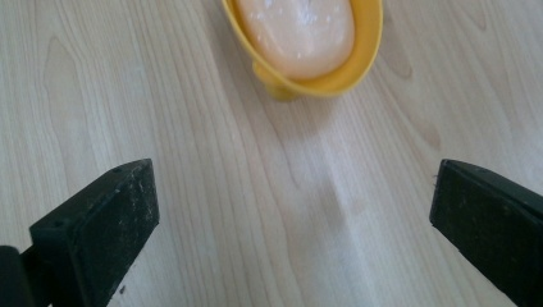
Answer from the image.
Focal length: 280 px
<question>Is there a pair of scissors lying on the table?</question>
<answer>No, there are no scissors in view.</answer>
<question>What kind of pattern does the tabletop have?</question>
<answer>It has a pale wood-grain pattern with fine lines running along it.</answer>
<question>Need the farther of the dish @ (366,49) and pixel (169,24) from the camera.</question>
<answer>Pixel (169,24).</answer>
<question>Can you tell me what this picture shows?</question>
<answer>Two dark gripper fingers reach in over a light wood-look surface, with a yellow dish holding a smooth, pale pinkish item at the top of the view.</answer>
